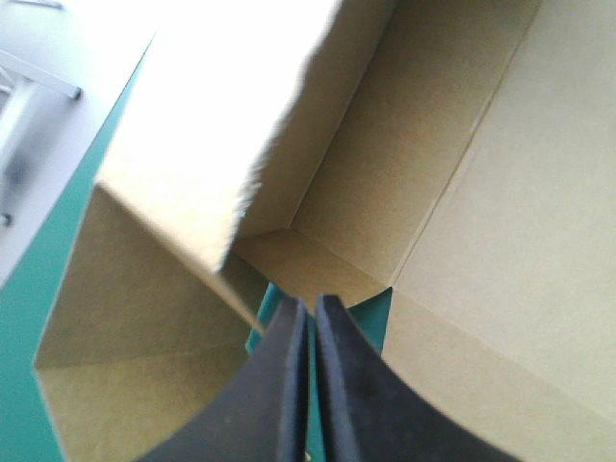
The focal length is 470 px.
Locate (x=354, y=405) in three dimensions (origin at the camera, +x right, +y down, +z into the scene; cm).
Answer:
(0.8, 3.0, 7.2)

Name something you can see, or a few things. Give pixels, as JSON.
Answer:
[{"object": "box", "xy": [500, 192]}]

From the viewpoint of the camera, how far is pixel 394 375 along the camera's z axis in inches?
3.13

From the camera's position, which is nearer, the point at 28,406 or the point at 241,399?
the point at 241,399

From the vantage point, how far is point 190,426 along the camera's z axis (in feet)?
0.216

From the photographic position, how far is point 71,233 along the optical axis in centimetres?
50.7

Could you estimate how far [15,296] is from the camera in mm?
522

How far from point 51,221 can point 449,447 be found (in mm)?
550

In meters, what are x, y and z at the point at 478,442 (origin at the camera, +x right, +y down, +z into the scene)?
(0.022, 0.030, 0.061)

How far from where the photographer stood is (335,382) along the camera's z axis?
81mm

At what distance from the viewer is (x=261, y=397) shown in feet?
0.246

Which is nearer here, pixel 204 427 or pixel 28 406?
pixel 204 427

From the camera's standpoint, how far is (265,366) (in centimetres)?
8.5

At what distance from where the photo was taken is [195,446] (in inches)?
2.44

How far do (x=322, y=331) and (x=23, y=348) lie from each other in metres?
0.511

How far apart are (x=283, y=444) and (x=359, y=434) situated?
1.0cm

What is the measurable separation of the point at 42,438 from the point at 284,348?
0.484 metres
